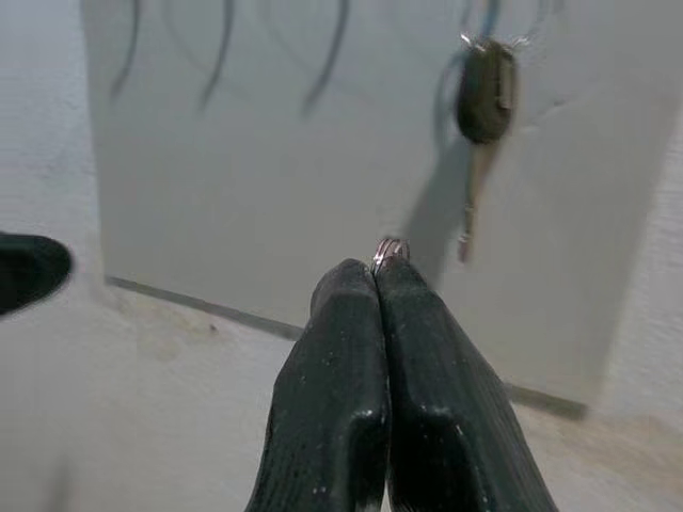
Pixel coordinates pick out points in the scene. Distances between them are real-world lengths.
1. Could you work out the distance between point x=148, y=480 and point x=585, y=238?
About 35.0 cm.
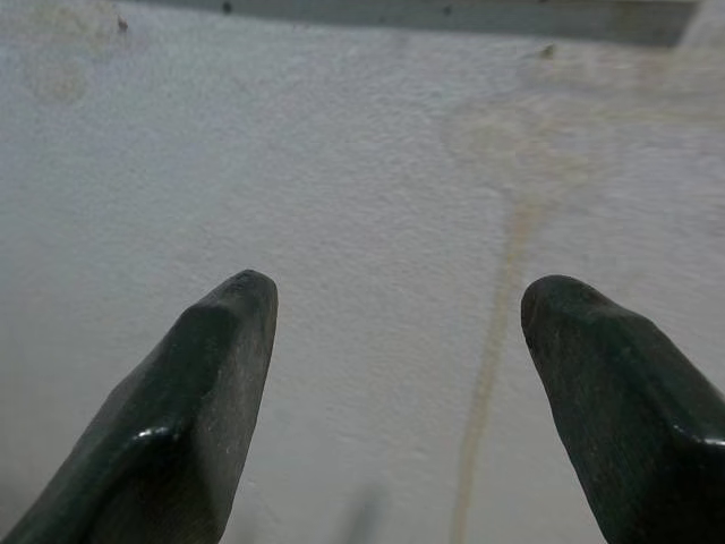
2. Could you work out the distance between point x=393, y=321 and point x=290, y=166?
About 8.1 cm.
